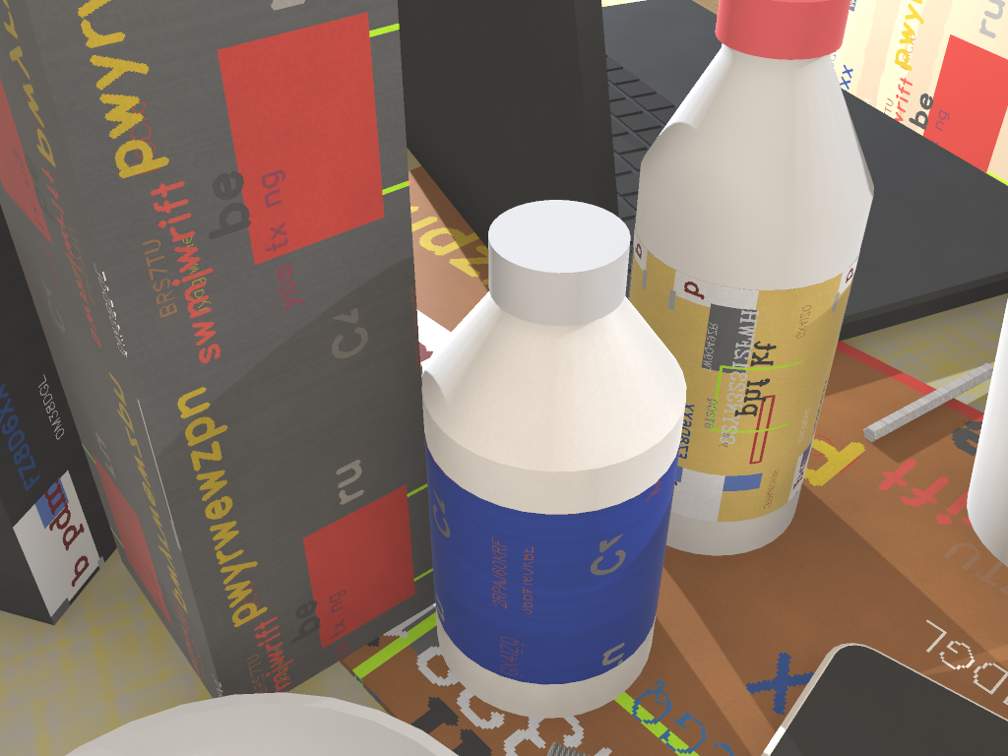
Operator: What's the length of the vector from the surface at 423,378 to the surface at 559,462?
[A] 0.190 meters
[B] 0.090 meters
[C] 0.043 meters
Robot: C
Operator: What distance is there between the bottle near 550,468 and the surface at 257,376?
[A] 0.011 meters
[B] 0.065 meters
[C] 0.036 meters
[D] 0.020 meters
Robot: B
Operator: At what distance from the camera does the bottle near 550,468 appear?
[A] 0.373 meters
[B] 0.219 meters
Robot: B
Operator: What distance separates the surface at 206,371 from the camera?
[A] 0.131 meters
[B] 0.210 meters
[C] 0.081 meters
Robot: B
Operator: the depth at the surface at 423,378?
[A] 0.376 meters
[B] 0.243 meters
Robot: B
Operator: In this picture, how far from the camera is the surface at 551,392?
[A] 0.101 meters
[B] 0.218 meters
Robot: B
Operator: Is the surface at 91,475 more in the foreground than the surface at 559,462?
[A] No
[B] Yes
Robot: A
